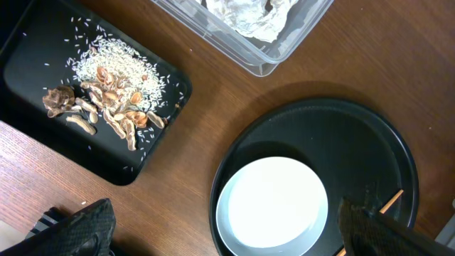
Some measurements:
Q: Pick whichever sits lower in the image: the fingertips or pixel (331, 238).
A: pixel (331, 238)
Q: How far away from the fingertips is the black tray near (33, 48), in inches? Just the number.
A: 15.4
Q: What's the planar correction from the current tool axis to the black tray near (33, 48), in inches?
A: left: 11.0, then up: 1.2
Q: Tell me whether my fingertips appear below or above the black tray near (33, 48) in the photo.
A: below
